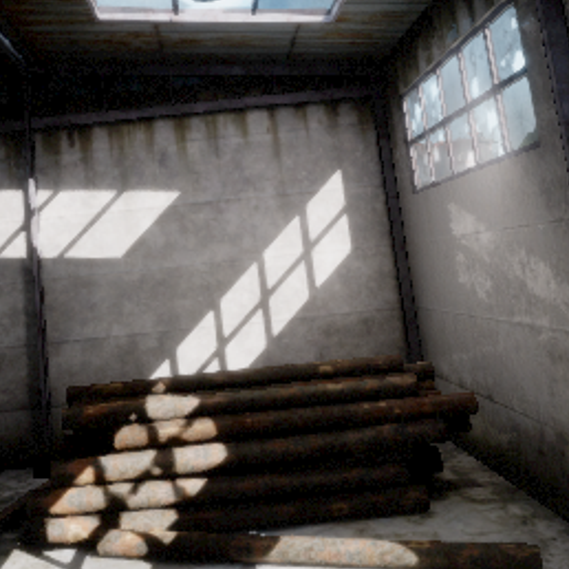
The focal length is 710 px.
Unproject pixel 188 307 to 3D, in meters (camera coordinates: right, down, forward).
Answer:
(-2.13, 0.41, 15.55)

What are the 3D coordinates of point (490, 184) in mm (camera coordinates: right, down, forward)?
(3037, -1586, 10944)

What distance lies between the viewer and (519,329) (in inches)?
429

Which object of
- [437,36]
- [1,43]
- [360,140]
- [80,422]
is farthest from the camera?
[360,140]

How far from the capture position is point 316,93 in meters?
15.6

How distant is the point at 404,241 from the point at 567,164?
770cm

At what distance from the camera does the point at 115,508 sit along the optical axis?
10.6 meters

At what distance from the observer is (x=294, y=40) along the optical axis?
45.5 ft

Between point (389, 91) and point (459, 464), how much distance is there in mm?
7449

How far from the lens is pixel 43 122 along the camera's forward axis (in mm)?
14918

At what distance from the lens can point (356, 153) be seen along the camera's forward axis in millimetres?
15888

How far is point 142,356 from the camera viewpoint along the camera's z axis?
15456 millimetres

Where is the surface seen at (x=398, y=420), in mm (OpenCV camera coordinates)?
(1634, 1917, 11544)

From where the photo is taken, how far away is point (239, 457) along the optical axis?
1097cm

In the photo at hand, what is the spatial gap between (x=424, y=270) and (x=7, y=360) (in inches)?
353

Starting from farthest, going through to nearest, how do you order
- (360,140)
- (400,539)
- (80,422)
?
(360,140)
(80,422)
(400,539)

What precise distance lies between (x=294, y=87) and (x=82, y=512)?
9.61 m

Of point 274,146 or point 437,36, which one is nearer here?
point 437,36

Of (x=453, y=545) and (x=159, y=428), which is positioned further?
(x=159, y=428)

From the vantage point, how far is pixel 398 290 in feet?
52.6

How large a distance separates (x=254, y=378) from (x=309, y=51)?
7.03m

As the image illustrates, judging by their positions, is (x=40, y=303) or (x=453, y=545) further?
(x=40, y=303)

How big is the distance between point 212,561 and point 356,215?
27.1 feet
